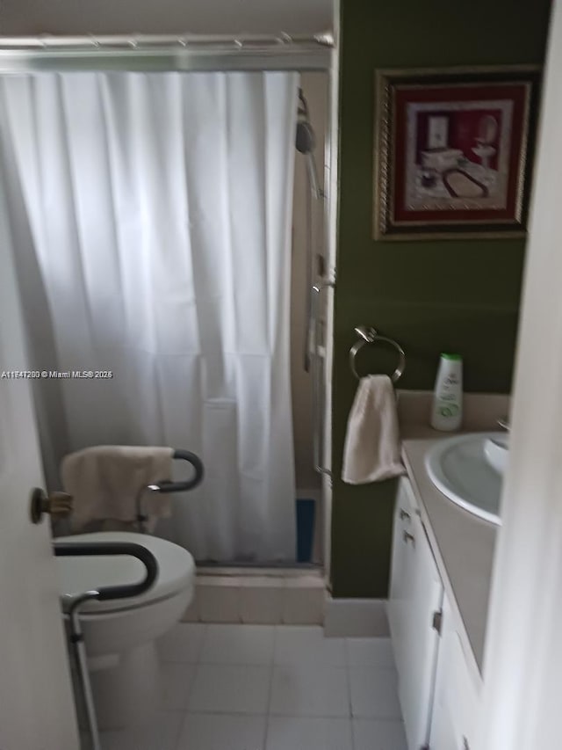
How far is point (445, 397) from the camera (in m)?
1.748
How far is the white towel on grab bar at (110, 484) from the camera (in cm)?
196.5
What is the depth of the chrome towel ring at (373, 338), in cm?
179.0
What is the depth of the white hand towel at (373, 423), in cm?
175.8
